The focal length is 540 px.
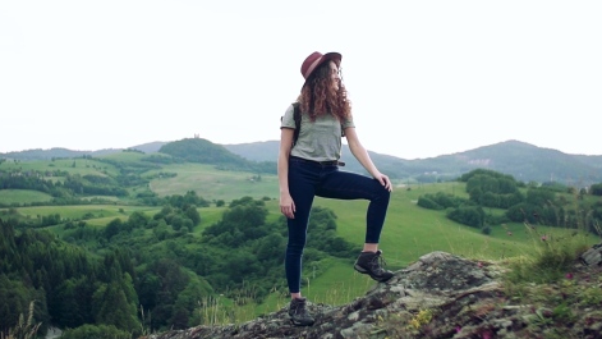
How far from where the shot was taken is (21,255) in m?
75.1

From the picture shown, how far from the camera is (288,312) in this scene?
662 centimetres

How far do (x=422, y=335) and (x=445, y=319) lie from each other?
25cm

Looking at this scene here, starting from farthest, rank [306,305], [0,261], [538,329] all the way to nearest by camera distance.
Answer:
1. [0,261]
2. [306,305]
3. [538,329]

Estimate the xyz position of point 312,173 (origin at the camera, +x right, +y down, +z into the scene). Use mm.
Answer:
(123, 40, 5806)

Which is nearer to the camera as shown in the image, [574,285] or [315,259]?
[574,285]

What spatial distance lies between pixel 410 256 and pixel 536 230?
198ft

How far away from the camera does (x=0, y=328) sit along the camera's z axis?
57524 millimetres

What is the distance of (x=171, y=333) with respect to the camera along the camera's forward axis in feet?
24.6

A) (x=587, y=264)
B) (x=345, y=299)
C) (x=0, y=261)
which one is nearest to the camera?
(x=587, y=264)

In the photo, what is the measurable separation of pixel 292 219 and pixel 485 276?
6.99 ft

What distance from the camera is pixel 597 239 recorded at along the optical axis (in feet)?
18.4

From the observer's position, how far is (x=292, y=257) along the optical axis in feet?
19.5

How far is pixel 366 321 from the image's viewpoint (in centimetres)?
526

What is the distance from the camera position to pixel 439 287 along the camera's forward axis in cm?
575

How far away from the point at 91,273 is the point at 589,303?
79.5m

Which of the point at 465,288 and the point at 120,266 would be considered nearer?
the point at 465,288

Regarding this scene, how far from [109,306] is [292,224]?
2587 inches

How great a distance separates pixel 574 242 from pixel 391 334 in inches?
84.3

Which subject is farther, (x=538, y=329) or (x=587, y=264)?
(x=587, y=264)

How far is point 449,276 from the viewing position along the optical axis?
19.4ft

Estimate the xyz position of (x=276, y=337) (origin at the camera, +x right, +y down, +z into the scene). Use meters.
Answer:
(-0.27, 1.82, 5.88)

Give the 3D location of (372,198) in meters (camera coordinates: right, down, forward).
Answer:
(0.77, 0.32, 5.81)
